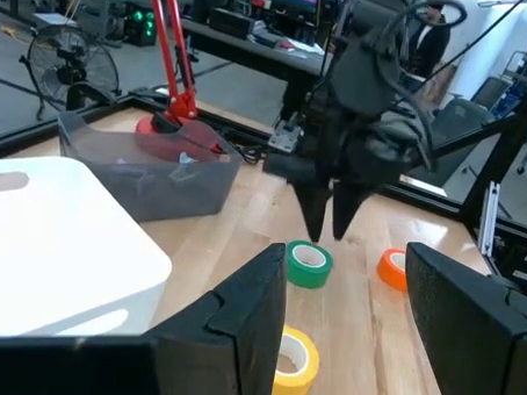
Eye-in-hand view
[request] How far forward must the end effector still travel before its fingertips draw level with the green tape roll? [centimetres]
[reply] 30.9 cm
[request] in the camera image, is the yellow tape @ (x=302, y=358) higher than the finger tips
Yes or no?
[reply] no
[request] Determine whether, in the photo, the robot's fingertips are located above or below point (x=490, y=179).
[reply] below
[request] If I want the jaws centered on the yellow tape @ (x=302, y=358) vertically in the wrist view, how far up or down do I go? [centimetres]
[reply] down 19.5 cm
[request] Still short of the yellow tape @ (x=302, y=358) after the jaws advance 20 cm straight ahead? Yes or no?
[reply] no
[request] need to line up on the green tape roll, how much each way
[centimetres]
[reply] left 1.3 cm, down 18.0 cm
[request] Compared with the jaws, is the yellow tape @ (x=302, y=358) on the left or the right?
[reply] left
